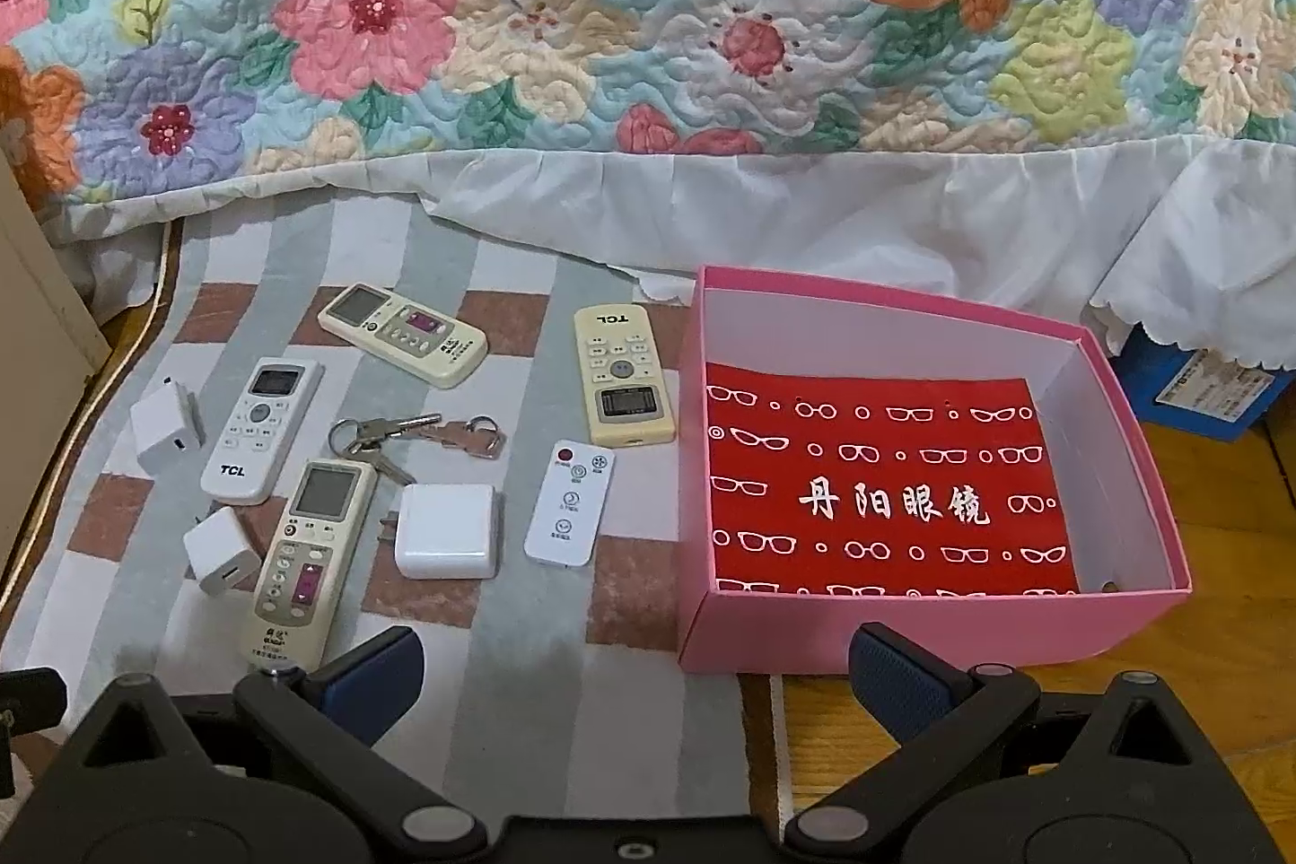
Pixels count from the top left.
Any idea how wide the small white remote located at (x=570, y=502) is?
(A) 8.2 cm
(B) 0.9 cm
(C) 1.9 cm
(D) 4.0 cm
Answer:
D
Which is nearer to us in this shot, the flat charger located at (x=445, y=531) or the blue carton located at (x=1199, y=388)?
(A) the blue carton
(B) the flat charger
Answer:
B
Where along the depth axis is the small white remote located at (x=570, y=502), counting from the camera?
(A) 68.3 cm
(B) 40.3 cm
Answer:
B
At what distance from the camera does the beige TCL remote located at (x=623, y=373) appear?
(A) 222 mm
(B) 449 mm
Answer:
B
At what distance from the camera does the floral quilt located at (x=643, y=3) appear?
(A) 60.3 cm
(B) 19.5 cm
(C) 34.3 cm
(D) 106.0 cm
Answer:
C
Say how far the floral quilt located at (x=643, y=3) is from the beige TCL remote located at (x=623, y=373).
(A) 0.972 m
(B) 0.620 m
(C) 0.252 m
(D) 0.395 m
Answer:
C
